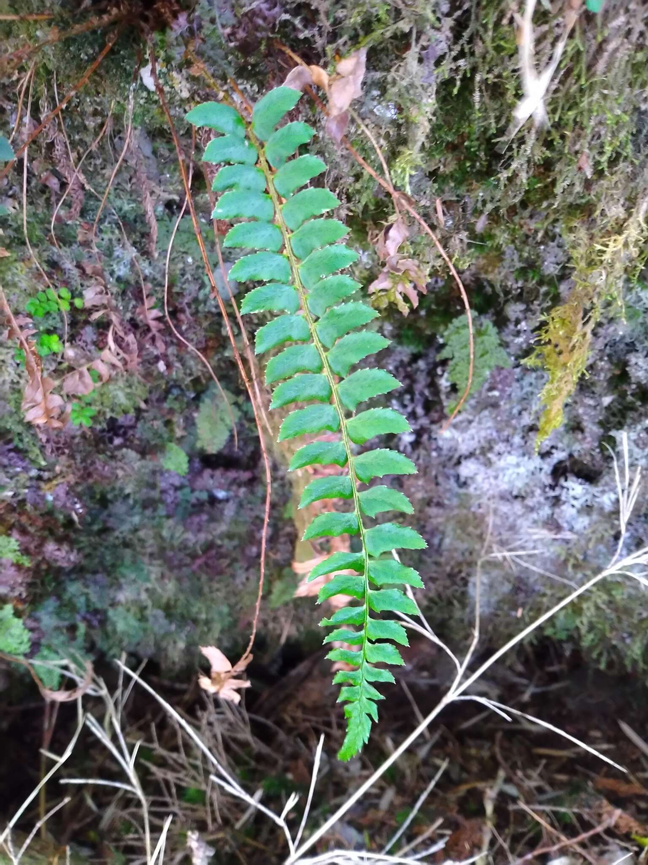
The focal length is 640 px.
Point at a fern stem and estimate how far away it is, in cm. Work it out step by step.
Position in the image: (330, 380)
Edges: (248, 124), (360, 687)
Span in the image = √((360 − 248)² + (687 − 124)²) = 574 px
Physical span ≈ 18.1 cm
Depth = focal length × physical span ÷ span in the image = 640 × 18.1 ÷ 574 = 20.2 cm
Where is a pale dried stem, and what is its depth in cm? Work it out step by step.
Position in the image: (174, 328)
Edges: (190, 162), (234, 444)
Span in the image = √((234 − 190)² + (444 − 162)²) = 285 px
Physical span ≈ 12.1 cm
Depth = focal length × physical span ÷ span in the image = 640 × 12.1 ÷ 285 = 27.2 cm
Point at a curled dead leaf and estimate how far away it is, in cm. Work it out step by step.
Position in the image: (398, 271)
Edges: (391, 224), (403, 315)
Span in the image = √((403 − 391)² + (315 − 224)²) = 92 px
Physical span ≈ 3.4 cm
Depth = focal length × physical span ÷ span in the image = 640 × 3.4 ÷ 92 = 23.7 cm
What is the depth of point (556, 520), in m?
0.317
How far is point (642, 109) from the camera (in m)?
0.210
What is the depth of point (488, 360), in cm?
28.2
